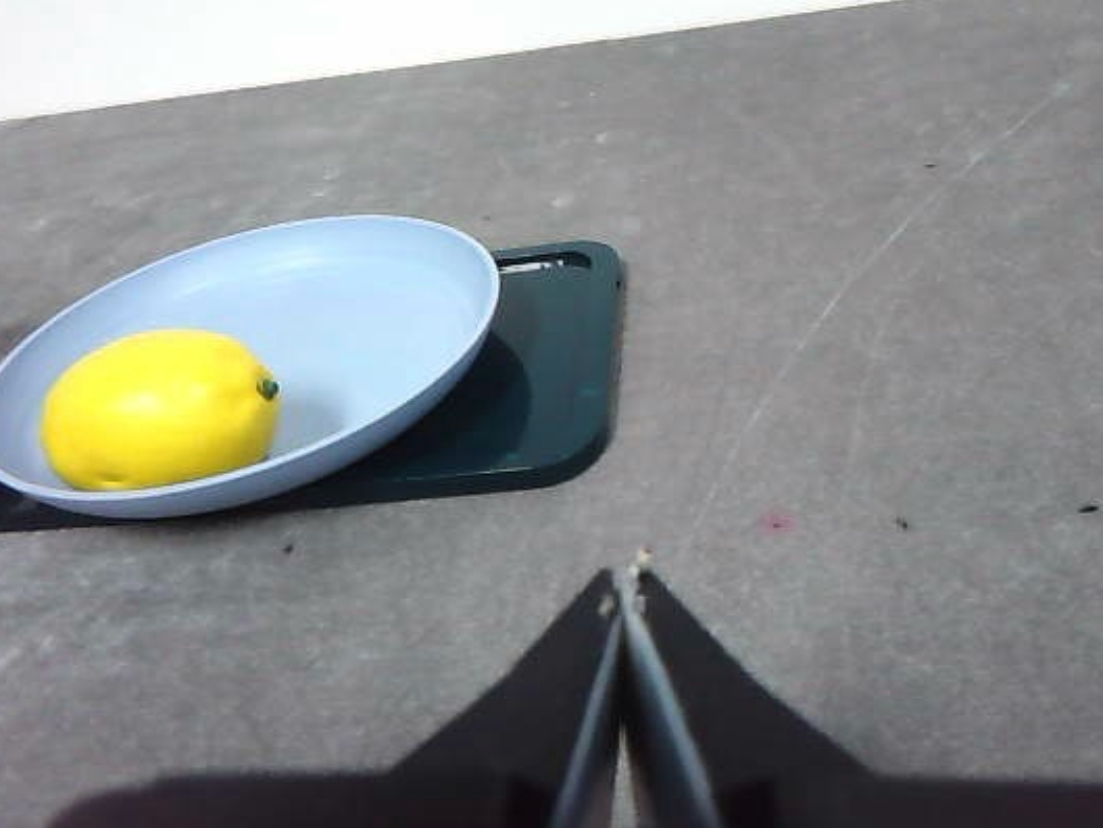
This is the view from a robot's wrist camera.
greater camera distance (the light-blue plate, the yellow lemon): light-blue plate
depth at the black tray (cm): 34.1
